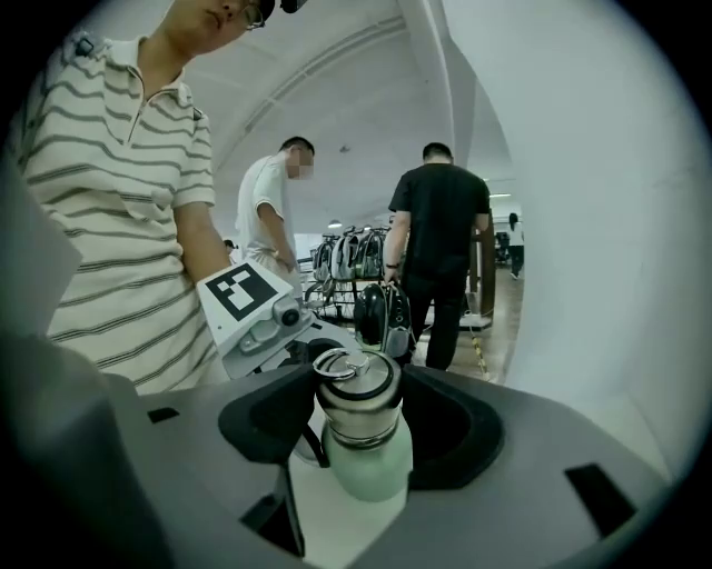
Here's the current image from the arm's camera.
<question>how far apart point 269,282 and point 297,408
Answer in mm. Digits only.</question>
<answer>123</answer>
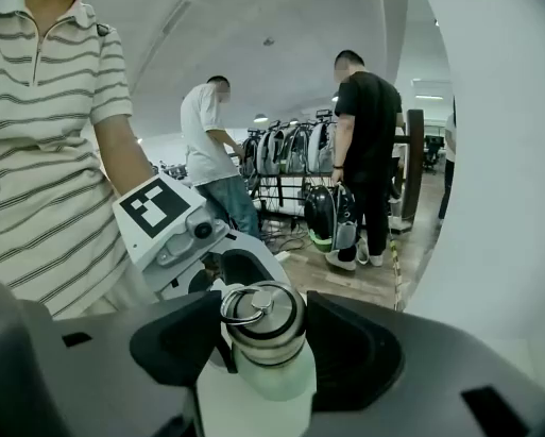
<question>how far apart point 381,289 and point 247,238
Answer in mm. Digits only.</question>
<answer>1302</answer>
